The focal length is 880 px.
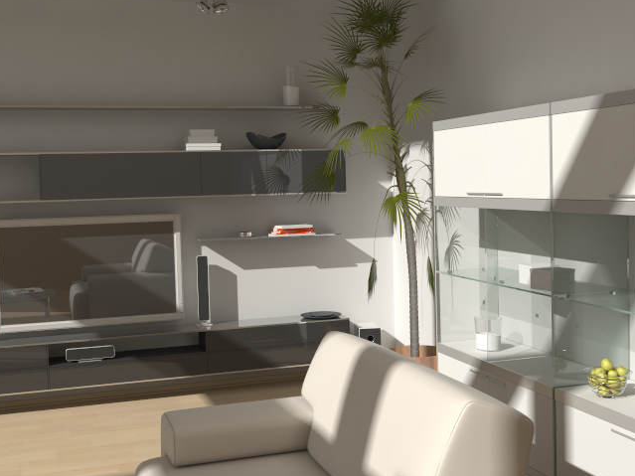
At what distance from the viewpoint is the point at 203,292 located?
6110 mm

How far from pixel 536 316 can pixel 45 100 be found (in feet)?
11.4

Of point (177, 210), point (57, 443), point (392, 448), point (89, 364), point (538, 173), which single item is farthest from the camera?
point (177, 210)

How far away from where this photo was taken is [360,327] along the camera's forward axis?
6.37 m

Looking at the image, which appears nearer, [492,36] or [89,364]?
[492,36]

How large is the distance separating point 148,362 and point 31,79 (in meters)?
2.01

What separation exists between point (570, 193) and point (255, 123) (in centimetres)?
309

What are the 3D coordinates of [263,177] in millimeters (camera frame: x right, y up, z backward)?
(-364, 414, -6022)

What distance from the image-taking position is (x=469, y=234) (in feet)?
16.6

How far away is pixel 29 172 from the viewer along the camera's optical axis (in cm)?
586

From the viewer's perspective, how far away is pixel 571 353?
3880 mm

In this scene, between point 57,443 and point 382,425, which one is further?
point 57,443

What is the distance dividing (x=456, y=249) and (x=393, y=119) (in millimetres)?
1024

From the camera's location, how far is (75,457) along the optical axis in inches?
188

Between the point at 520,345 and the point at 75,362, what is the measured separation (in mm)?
2906

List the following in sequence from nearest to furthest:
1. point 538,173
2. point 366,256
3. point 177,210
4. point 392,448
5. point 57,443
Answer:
1. point 392,448
2. point 538,173
3. point 57,443
4. point 177,210
5. point 366,256

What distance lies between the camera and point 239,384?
6329mm

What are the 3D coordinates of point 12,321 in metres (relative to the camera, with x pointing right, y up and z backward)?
(-1.97, -0.54, -5.80)

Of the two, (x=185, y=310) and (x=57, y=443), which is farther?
(x=185, y=310)

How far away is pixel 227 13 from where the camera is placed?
6.19 meters

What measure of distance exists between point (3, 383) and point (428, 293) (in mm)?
2814

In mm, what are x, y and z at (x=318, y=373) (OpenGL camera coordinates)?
(5, -514, -3367)

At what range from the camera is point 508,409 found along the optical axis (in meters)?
2.43
